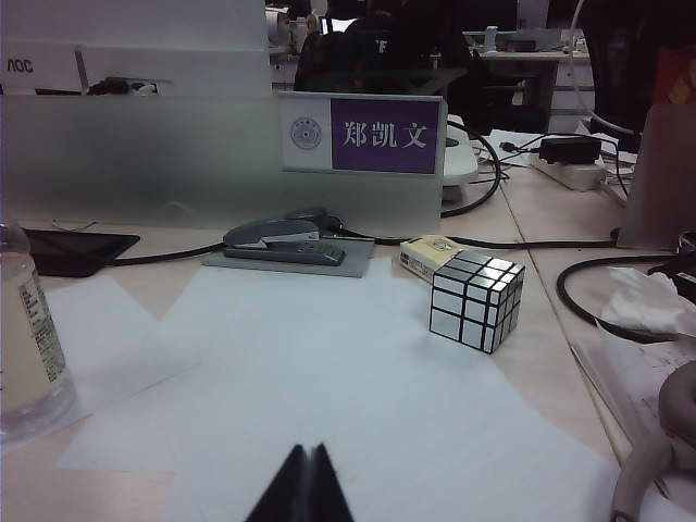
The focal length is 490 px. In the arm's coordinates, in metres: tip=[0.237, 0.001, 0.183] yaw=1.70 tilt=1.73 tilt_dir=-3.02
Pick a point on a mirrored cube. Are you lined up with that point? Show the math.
Mirrored cube: pixel (475, 299)
Spot straight below the gripper: below the image
Offset right in the image ≈ 0.096 m
Offset up in the image ≈ 0.274 m
Image right, in the arm's axes = (cos(yaw), sin(yaw)) = (cos(1.70), sin(1.70)) = (-0.129, 0.992)
Image up, in the arm's axes = (-sin(yaw), cos(yaw)) = (-0.992, -0.129)
Move = offset right × image right + offset up × image up = 0.096 × (-0.129, 0.992) + 0.274 × (-0.992, -0.129) = (-0.284, 0.060) m
New position = tip + move = (0.237, 0.001) + (-0.284, 0.060) = (-0.047, 0.061) m
Length of the move = √((-0.284)² + 0.060²) = 0.290 m
Lined up (within 0.02 m)? 0.290 ≥ 0.02, so no
